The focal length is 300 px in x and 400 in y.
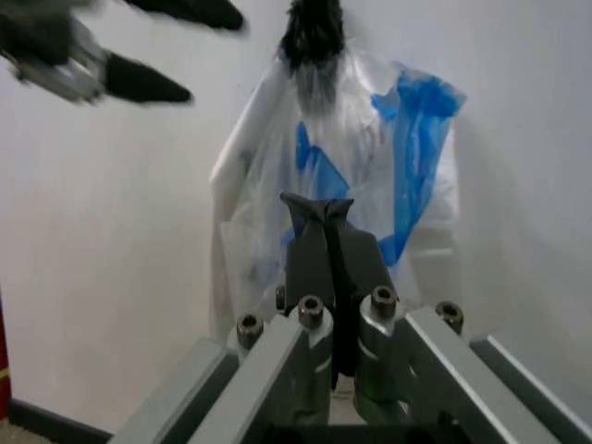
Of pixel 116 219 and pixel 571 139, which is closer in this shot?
pixel 571 139

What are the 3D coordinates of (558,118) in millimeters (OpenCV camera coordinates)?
(293, -88, 331)

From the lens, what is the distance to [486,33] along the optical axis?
1.134 feet

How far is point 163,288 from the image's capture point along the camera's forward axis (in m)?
0.53

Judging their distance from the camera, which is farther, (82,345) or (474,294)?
(82,345)

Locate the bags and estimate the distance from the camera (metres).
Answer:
[370, 158], 0.341 metres

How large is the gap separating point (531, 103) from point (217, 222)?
14.93 inches

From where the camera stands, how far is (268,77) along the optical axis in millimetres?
385

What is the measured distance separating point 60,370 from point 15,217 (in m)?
0.27

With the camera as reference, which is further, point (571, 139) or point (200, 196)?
point (200, 196)

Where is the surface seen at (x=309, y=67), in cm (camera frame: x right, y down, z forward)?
(2.0, -14.8, 38.1)

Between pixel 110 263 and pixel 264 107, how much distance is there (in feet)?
1.31

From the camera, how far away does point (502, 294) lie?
36.2cm

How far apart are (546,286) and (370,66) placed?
28.2 cm

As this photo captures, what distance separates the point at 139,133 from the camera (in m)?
0.52

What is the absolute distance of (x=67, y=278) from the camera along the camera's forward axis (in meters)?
0.62

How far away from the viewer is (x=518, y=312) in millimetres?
358

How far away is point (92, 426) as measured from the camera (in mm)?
630
